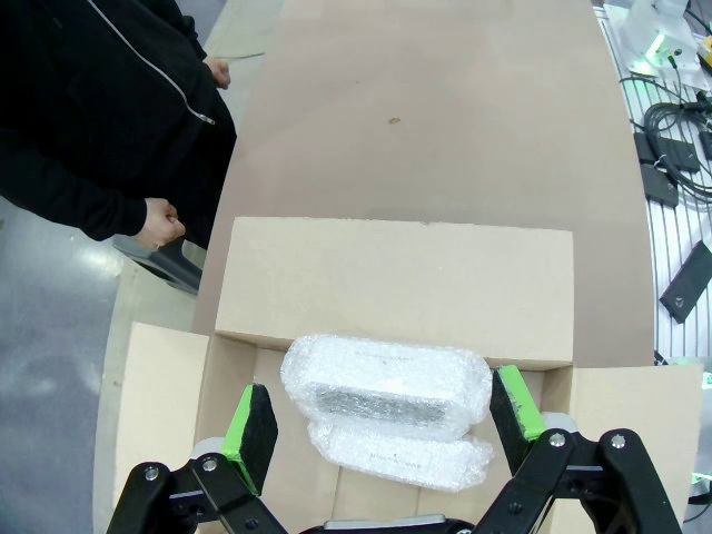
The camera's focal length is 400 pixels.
The estimated depth of the open cardboard box at [389, 284] from the camera is 0.361 m.
The estimated depth of the point at [139, 333] from the camera is 0.412 m.
The estimated depth of the point at [402, 513] from the camera is 0.397 m.
The estimated depth of the point at [557, 299] from the camera is 0.328 m.
